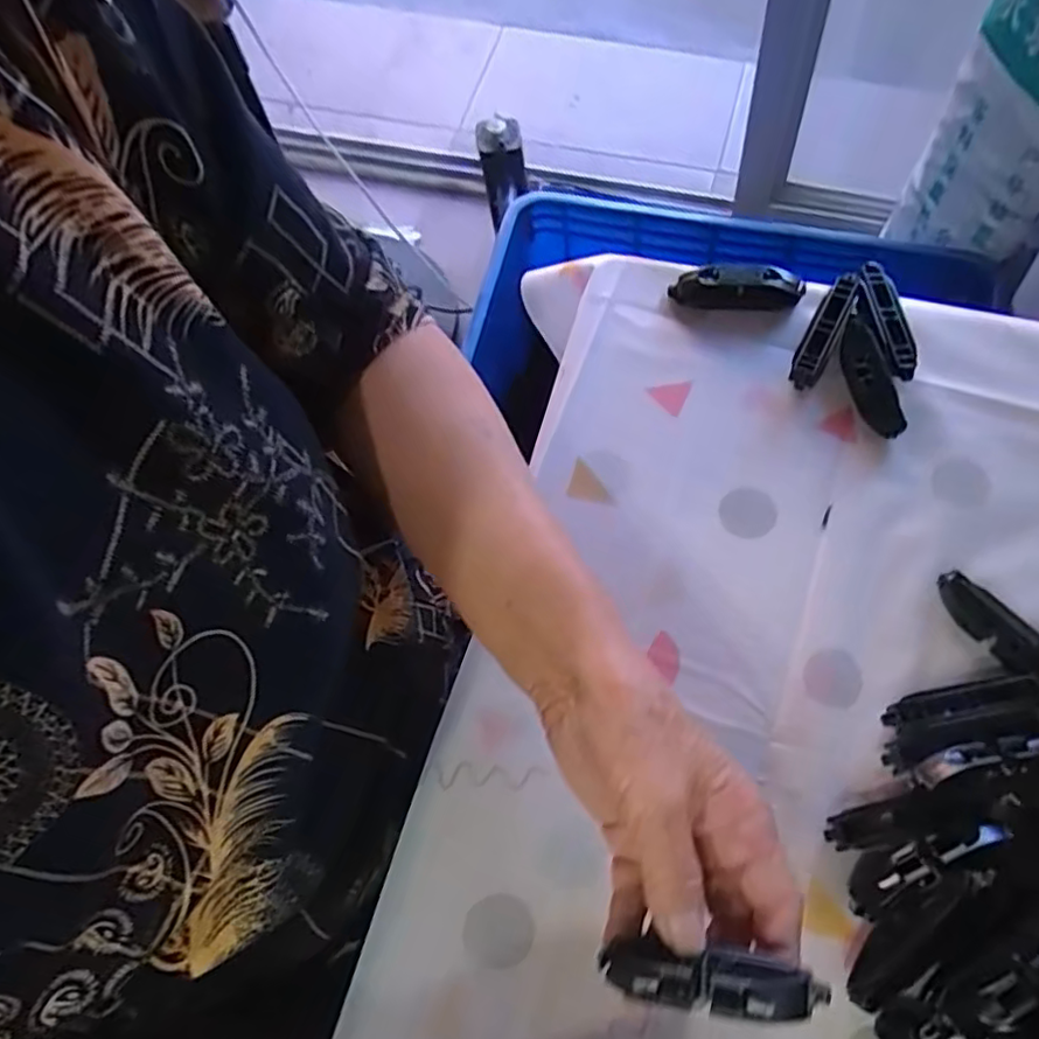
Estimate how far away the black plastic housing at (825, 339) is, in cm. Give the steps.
Edge pixels: (853, 272), (795, 389)
Actual size ≈ 7.9 cm
Size in pixels = sqrt((853 - 795)^2 + (389 - 272)^2) = 131 px
Focal length ≈ 690 px
Distance from the camera = focal length * actual size / size in pixels = 690 * 7.9 / 131 = 41.6 cm
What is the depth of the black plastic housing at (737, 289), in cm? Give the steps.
Edge pixels: (668, 287), (806, 289)
Actual size ≈ 8.6 cm
Size in pixels = sqrt((806 - 668)^2 + (289 - 287)^2) = 138 px
Distance from the camera = focal length * actual size / size in pixels = 690 * 8.6 / 138 = 43.0 cm
